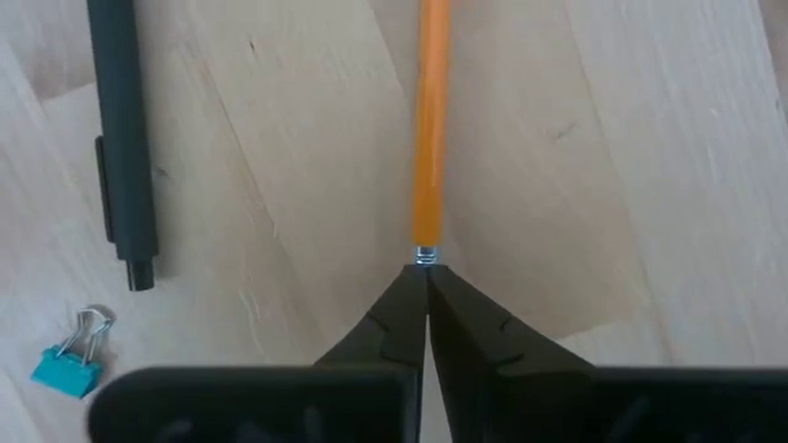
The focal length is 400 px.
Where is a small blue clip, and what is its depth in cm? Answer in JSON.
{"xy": [67, 371], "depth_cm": 10.9}
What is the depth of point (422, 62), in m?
0.098
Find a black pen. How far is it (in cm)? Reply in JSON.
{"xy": [121, 142], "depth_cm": 9.7}
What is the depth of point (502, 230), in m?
0.107
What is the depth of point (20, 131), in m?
0.102
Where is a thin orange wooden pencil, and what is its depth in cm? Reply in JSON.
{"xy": [422, 179], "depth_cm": 10.1}
